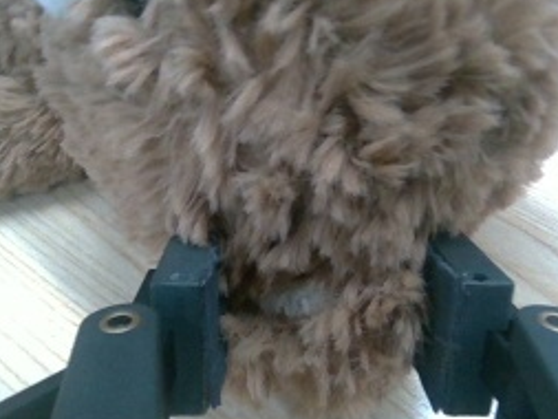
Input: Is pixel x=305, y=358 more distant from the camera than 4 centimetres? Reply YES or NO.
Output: YES.
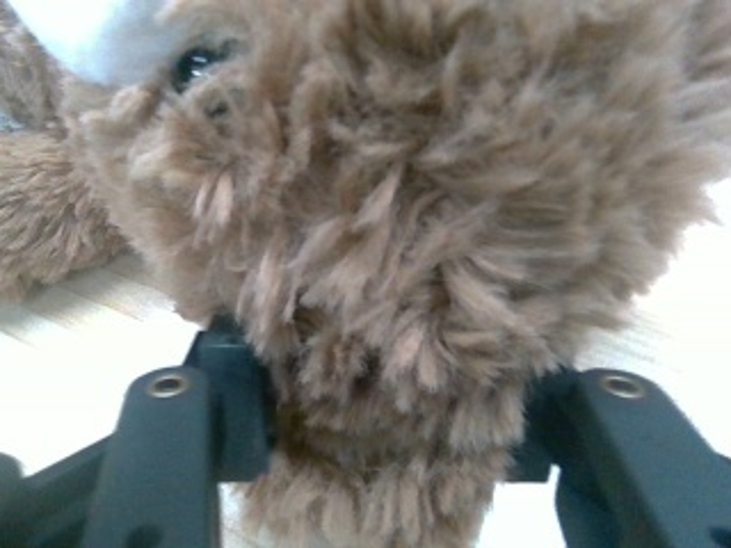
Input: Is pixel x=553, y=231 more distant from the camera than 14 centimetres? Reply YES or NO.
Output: NO.
